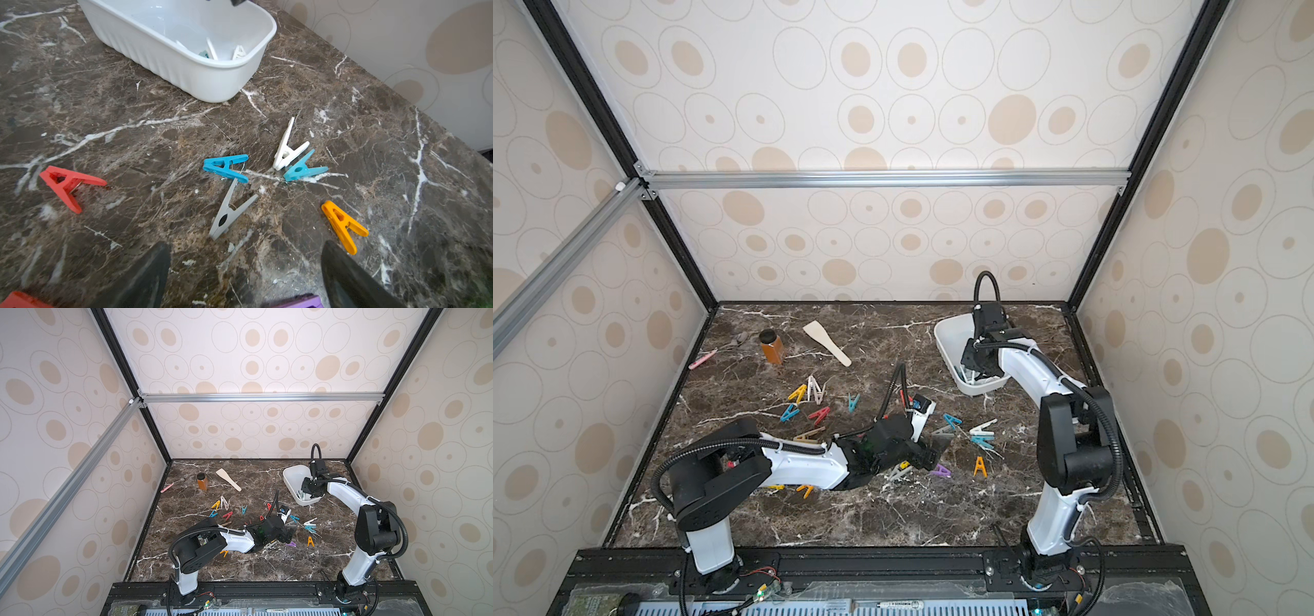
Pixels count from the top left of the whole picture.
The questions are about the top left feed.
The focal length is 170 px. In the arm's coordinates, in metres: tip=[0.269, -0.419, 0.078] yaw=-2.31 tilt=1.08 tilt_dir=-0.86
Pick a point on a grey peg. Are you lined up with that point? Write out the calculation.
Grey peg: pixel (226, 213)
Going straight down, the gripper lands at: (228, 261)
Error right in the image ≈ -0.004 m
Error up in the image ≈ 0.034 m
Image right, in the arm's axes = (cos(yaw), sin(yaw)) = (cos(-2.31), sin(-2.31)) = (-0.674, -0.739)
Image up, in the arm's axes = (-sin(yaw), cos(yaw)) = (0.739, -0.674)
Move = error right × image right + error up × image up = -0.004 × (-0.674, -0.739) + 0.034 × (0.739, -0.674) = (0.028, -0.020) m
Goal = tip + move = (0.269, -0.419) + (0.028, -0.020) = (0.297, -0.439) m
Length of the move = √(0.028² + (-0.020)²) = 0.034 m
Lined up (within 0.02 m)? 0.034 ≥ 0.02, so no
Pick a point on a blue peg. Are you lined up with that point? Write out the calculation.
Blue peg: pixel (226, 167)
Going straight down, the gripper lands at: (228, 261)
Error right in the image ≈ -0.007 m
Error up in the image ≈ 0.079 m
Image right, in the arm's axes = (cos(yaw), sin(yaw)) = (cos(-2.31), sin(-2.31)) = (-0.674, -0.739)
Image up, in the arm's axes = (-sin(yaw), cos(yaw)) = (0.739, -0.674)
Move = error right × image right + error up × image up = -0.007 × (-0.674, -0.739) + 0.079 × (0.739, -0.674) = (0.063, -0.048) m
Goal = tip + move = (0.269, -0.419) + (0.063, -0.048) = (0.332, -0.467) m
Length of the move = √(0.063² + (-0.048)²) = 0.079 m
Lined up (within 0.02 m)? 0.079 ≥ 0.02, so no
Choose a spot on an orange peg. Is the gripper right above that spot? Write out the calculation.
Orange peg: pixel (343, 226)
Going straight down, the gripper lands at: (228, 261)
Error right in the image ≈ 0.115 m
Error up in the image ≈ 0.029 m
Image right, in the arm's axes = (cos(yaw), sin(yaw)) = (cos(-2.31), sin(-2.31)) = (-0.674, -0.739)
Image up, in the arm's axes = (-sin(yaw), cos(yaw)) = (0.739, -0.674)
Move = error right × image right + error up × image up = 0.115 × (-0.674, -0.739) + 0.029 × (0.739, -0.674) = (-0.056, -0.105) m
Goal = tip + move = (0.269, -0.419) + (-0.056, -0.105) = (0.213, -0.524) m
Length of the move = √((-0.056)² + (-0.105)²) = 0.119 m
Lined up (within 0.02 m)? 0.119 ≥ 0.02, so no
